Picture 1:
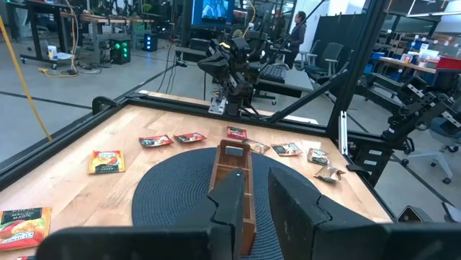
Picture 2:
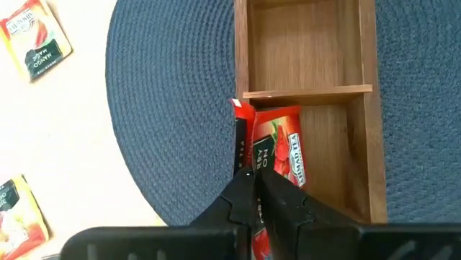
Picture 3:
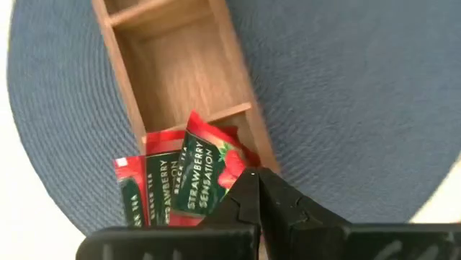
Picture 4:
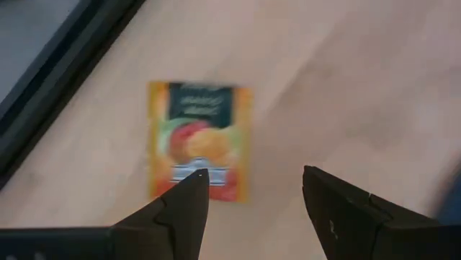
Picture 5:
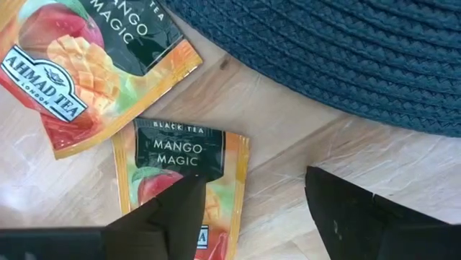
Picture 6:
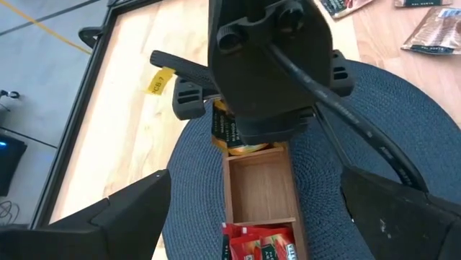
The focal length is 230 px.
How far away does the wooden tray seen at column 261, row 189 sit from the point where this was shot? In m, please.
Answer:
0.30 m.
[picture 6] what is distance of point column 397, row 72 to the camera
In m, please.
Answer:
0.30 m.
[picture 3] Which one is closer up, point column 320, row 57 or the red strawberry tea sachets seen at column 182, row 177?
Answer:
The red strawberry tea sachets seen at column 182, row 177.
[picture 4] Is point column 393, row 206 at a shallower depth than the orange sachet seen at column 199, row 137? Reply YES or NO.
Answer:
YES.
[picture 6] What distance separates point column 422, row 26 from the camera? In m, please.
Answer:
0.31 m.
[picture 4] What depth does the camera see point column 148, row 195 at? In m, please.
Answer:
0.15 m.
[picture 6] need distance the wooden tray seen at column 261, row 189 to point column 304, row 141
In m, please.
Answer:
0.08 m.
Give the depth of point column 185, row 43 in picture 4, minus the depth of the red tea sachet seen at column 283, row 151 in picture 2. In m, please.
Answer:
0.03 m.
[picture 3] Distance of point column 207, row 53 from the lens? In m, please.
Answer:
0.17 m.
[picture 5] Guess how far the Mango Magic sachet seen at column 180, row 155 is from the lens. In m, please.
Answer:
0.10 m.
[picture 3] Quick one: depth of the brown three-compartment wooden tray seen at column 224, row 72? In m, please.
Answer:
0.17 m.
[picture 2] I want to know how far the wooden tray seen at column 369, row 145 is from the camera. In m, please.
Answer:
0.13 m.
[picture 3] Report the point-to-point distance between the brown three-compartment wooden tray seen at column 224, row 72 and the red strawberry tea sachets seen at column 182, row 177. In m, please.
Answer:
0.09 m.
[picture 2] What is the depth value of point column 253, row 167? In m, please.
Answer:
0.11 m.
